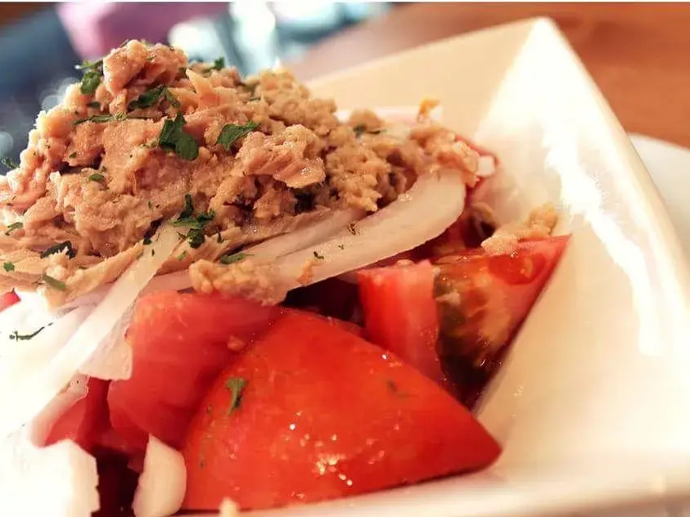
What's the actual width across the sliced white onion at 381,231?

10 mm

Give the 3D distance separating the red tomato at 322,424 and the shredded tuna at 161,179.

67 mm

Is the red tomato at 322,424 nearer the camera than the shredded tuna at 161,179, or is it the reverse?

The red tomato

